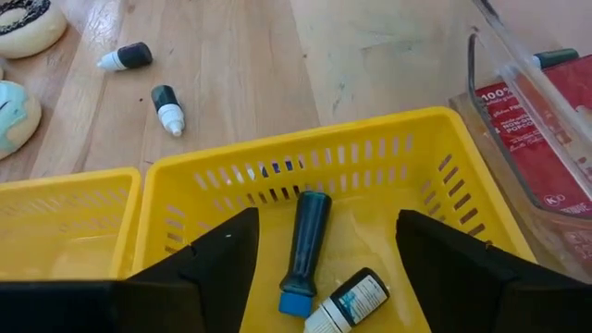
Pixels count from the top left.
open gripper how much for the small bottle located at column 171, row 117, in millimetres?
approx. 17 millimetres
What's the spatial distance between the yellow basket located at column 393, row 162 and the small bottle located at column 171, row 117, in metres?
approx. 0.16 metres
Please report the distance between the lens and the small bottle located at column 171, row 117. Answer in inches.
approx. 9 inches
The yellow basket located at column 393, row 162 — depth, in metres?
approx. 0.16 metres
